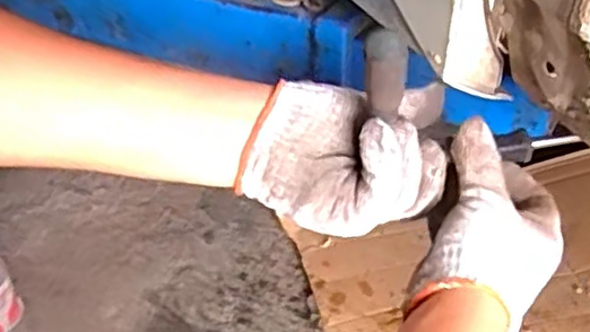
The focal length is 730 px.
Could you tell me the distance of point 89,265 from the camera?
934 mm

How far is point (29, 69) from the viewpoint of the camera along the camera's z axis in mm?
411

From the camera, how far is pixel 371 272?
0.85 metres

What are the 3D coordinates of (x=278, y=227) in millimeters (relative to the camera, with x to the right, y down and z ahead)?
(-17, 80, 962)

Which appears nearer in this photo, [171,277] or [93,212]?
[171,277]

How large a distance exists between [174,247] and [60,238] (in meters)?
0.14

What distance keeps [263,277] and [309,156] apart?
1.653 feet

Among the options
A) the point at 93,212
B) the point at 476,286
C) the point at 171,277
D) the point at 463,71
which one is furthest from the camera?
the point at 93,212

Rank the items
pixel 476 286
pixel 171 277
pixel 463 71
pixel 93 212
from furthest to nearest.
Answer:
pixel 93 212
pixel 171 277
pixel 463 71
pixel 476 286

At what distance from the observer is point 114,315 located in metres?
0.86

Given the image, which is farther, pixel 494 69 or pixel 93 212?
pixel 93 212

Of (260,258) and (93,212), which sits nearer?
(260,258)

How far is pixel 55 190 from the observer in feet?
3.41

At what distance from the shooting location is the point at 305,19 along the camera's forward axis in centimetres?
65.2

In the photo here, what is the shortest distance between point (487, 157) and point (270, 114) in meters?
0.13

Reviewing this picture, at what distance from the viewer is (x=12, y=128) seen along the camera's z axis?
40.8 cm

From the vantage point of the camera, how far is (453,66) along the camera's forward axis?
1.455 feet

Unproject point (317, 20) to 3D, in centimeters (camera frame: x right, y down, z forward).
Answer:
(2.1, -12.5, 64.1)

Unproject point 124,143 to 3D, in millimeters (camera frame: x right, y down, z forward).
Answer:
(-87, -11, 413)

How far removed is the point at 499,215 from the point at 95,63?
0.778 feet

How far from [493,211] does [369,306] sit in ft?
1.36

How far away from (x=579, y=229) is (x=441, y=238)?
537 millimetres

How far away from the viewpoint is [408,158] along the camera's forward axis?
0.40m
